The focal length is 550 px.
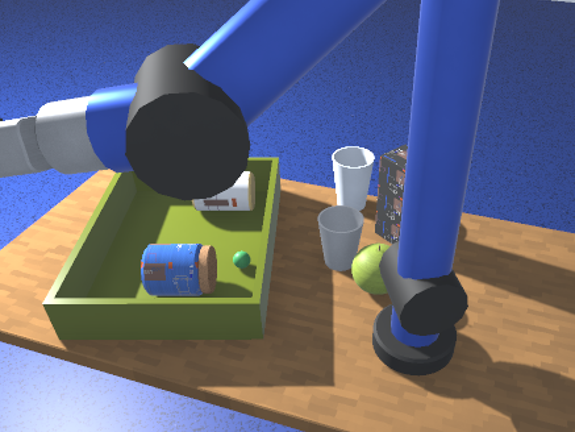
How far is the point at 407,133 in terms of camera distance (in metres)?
2.723

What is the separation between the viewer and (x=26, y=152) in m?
0.461

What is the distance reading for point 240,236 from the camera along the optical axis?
100.5 cm

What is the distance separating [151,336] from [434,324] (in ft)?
1.347

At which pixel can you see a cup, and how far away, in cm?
(353,178), 100.0 cm

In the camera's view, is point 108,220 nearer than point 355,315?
No

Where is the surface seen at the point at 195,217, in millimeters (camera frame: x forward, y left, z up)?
(1056, 173, -5)

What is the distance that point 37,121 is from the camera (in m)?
0.469

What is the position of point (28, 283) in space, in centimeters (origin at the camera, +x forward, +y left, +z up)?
(93.2, 42.3, -11.2)

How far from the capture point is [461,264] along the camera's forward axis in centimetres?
92.0

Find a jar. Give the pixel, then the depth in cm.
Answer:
(179, 269), 83.5 cm

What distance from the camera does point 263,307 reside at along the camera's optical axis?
32.06 inches

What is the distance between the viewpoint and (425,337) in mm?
725

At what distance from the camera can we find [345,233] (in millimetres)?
859

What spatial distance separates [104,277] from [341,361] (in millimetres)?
426

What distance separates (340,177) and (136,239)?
1.264ft

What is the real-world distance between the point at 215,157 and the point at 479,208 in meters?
1.951
